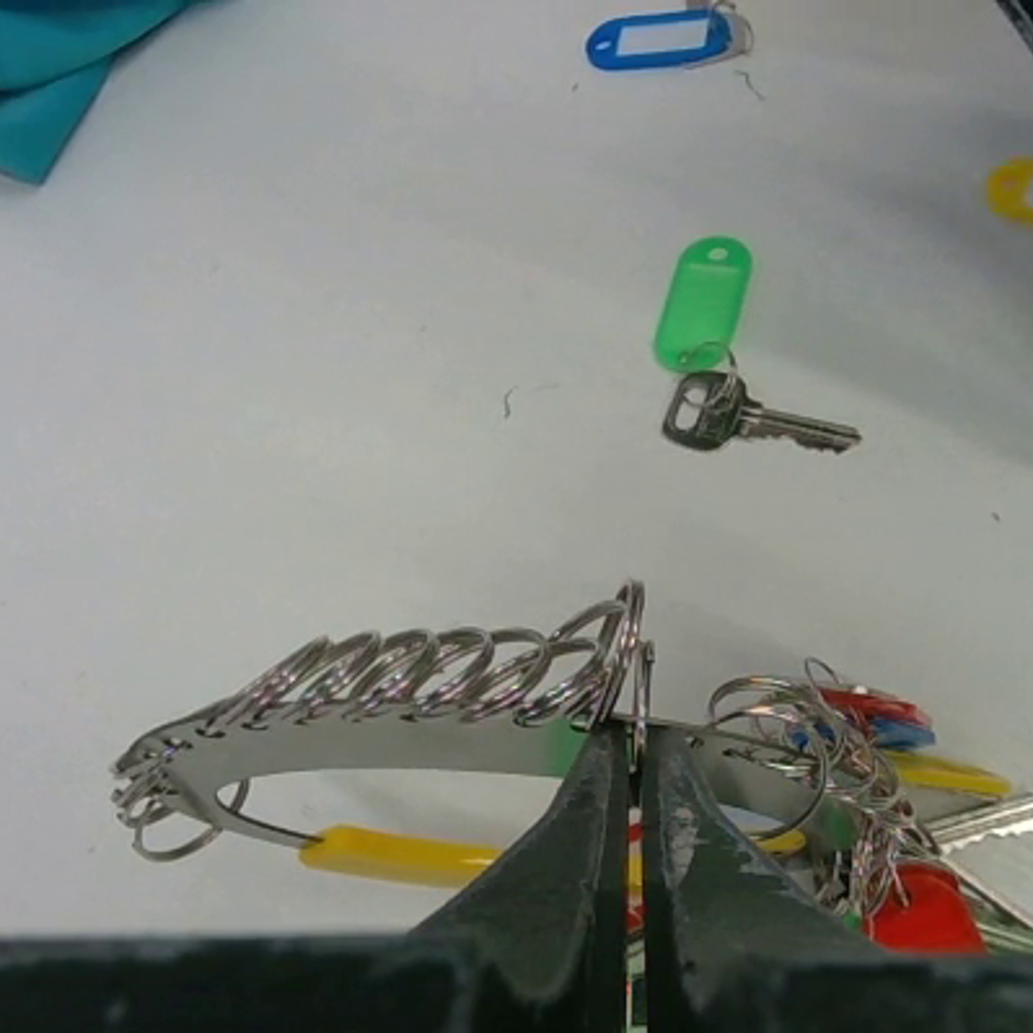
Is the green-tagged key at (715, 270) too wide for a 3.8 centimetres grip? (yes/no)
=> no
Which vertical direction in the frame gets the blue tag at (651, 40) over to the green-tagged key at (715, 270)?
=> down
For the bare key at (731, 415) to reach the location of the blue tag at (651, 40), what distances along the camera's left/right, up/down and forward/back are needed?
=> left by 2.2 centimetres, up by 13.8 centimetres, forward by 6.2 centimetres
